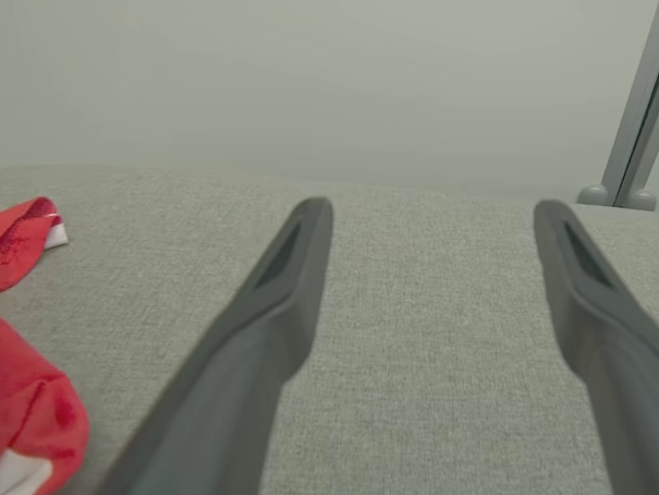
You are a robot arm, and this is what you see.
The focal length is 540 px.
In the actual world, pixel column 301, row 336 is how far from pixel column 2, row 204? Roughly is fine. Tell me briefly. Somewhere around 0.38 metres.
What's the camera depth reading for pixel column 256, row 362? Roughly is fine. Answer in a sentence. Its depth is about 0.08 metres.
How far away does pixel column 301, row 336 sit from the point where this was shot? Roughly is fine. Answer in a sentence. That's 0.09 metres.
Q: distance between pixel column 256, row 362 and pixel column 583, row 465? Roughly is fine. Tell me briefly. Around 0.19 metres.
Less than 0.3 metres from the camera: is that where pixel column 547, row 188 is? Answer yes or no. No
